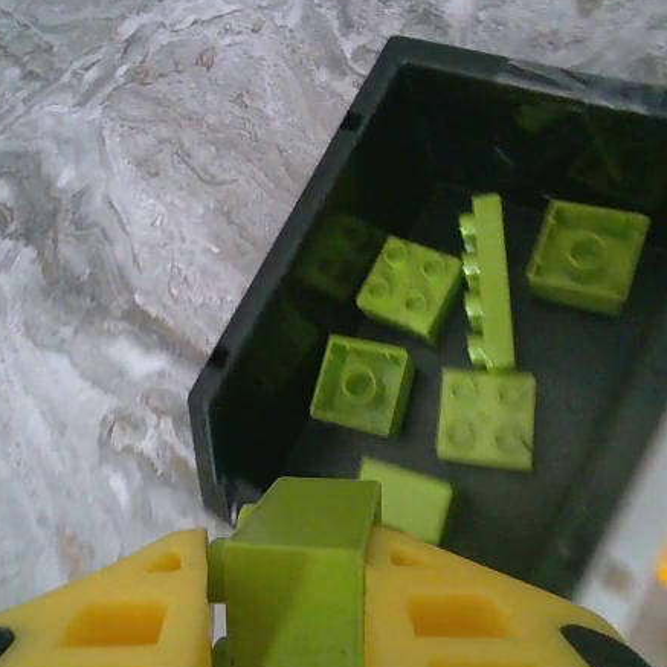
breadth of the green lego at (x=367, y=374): 34 millimeters
